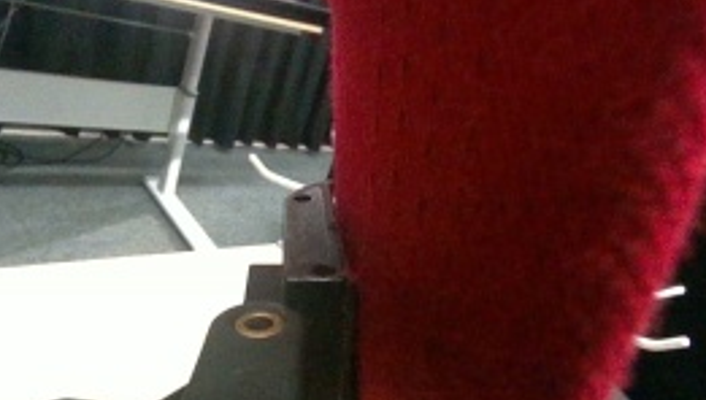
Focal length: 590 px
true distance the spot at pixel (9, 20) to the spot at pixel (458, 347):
1.89m.
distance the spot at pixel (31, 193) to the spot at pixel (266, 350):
1.85m.
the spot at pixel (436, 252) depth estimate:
0.06m.
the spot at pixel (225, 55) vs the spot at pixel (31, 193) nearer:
The spot at pixel (31, 193).
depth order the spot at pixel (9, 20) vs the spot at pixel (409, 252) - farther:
The spot at pixel (9, 20).
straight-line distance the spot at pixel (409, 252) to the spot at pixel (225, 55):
2.22m.
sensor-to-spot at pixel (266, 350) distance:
0.07m.
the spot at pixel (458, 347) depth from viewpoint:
0.06m.
